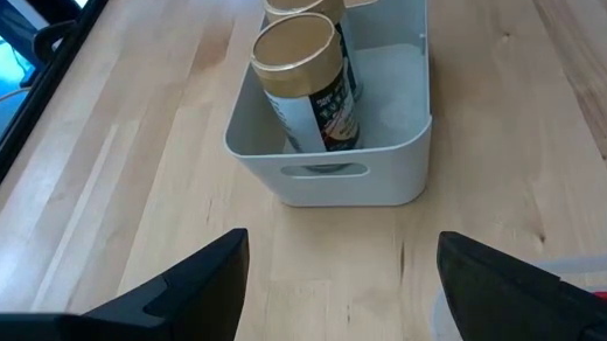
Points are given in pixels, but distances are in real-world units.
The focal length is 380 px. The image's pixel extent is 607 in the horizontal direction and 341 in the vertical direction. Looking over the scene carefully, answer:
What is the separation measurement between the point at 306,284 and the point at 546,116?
0.729ft

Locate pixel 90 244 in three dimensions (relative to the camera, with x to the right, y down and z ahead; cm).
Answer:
(-20.7, 7.2, 36.1)

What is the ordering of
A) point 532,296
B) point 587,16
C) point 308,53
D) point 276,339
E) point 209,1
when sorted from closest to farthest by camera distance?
point 532,296 < point 308,53 < point 276,339 < point 587,16 < point 209,1

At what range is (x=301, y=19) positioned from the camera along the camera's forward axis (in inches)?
10.07

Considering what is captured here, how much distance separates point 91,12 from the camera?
25.64 inches

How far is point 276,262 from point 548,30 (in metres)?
0.310

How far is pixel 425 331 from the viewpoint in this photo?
0.759 feet

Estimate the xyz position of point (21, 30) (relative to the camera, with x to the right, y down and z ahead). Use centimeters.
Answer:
(-184.2, -91.0, 245.5)

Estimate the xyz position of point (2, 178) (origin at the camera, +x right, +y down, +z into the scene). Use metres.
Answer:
(-0.385, 0.010, 0.475)

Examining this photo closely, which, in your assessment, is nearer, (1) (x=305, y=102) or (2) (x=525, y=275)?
(2) (x=525, y=275)

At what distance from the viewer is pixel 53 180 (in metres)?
0.438

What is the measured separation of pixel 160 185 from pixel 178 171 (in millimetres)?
22

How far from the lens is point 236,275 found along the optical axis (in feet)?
0.300

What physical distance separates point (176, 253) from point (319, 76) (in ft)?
0.641

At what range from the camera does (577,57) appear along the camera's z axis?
12.25 inches

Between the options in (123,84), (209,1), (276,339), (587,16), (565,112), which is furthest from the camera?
(209,1)

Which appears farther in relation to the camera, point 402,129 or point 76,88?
point 76,88

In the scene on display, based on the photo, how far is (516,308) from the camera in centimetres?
7.1

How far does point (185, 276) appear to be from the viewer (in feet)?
0.245

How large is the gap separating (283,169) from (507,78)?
8.26 inches

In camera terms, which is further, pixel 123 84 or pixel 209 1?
pixel 209 1

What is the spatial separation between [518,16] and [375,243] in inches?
10.21

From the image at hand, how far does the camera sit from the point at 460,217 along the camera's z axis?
265mm
